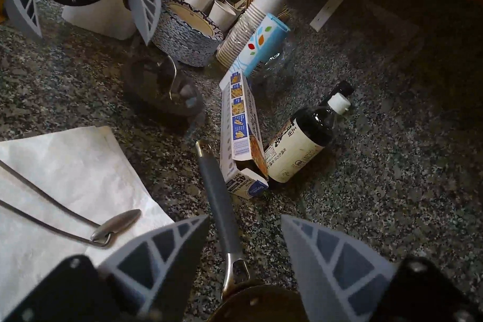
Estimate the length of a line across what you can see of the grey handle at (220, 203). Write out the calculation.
Real size ~ 14.7 cm
Endpoints: (203, 140), (234, 254)
Size in the image = sqrt((234 - 203)**2 + (254 - 140)**2) = 118 px
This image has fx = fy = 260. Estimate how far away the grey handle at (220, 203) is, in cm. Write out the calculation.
Depth = focal length * real size / size in the image = 260 * 14.7 / 118 = 32.4 cm
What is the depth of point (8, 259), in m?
0.144
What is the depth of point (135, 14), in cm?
22.5
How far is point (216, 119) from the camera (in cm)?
53.5
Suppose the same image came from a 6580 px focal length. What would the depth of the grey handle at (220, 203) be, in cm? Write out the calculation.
Depth = focal length * real size / size in the image = 6580 * 14.7 / 118 = 819.7 cm
